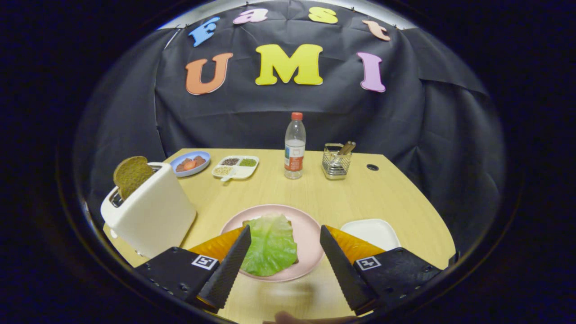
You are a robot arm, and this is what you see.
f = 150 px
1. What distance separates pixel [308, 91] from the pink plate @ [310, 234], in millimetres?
Around 737 mm, point to point.
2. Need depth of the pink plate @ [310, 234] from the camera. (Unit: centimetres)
Looks like 26.3 cm.
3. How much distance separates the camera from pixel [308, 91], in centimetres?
Pixel [308, 91] sits about 66.9 cm away.
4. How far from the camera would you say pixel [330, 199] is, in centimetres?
39.4 cm or so.
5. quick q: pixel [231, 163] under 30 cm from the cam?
no
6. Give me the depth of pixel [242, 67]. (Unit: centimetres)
That's 57.3 cm.
